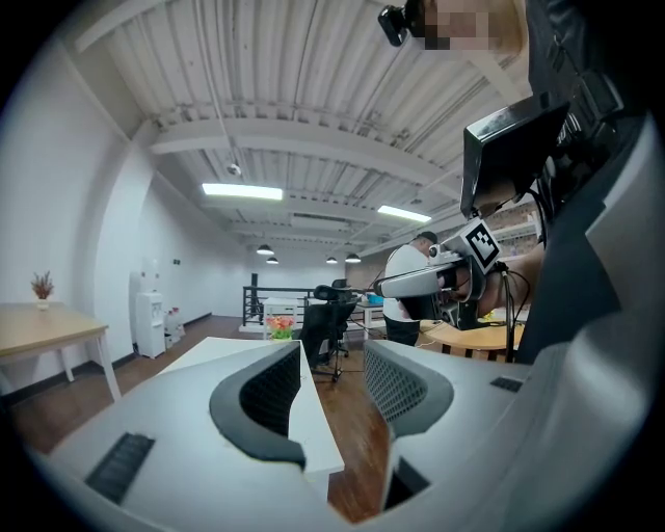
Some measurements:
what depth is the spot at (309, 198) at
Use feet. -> 11.5 ft
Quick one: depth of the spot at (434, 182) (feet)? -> 6.8 ft
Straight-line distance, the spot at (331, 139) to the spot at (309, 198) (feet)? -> 6.5 ft
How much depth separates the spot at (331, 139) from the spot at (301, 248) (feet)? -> 12.6 ft
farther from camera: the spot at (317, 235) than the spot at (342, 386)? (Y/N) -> Y
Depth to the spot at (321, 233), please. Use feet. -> 16.9 ft
